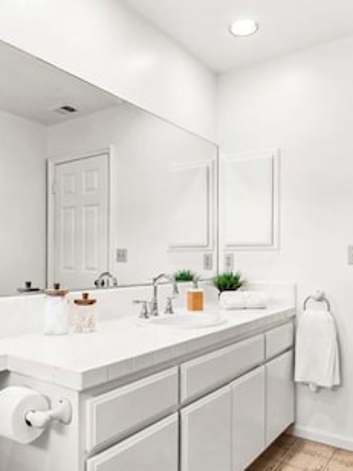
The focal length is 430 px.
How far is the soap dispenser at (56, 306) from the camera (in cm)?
163.4
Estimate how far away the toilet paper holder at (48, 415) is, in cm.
115.3
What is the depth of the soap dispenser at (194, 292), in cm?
240.6
